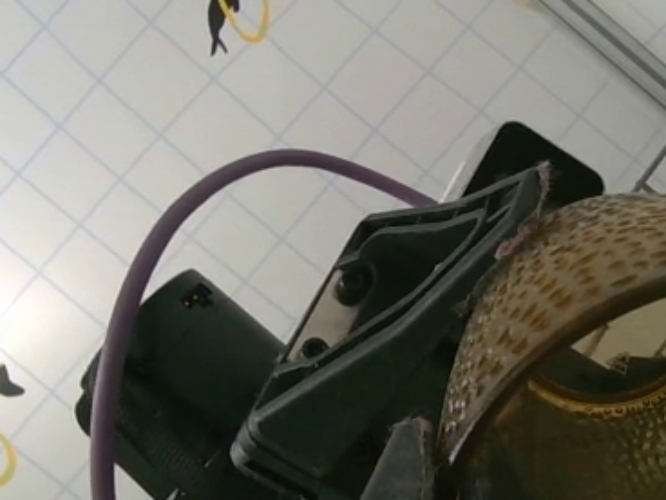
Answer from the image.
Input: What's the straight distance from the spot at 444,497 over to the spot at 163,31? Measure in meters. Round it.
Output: 0.80
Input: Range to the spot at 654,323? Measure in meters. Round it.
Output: 0.14
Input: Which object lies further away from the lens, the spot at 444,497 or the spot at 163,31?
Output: spot at 163,31
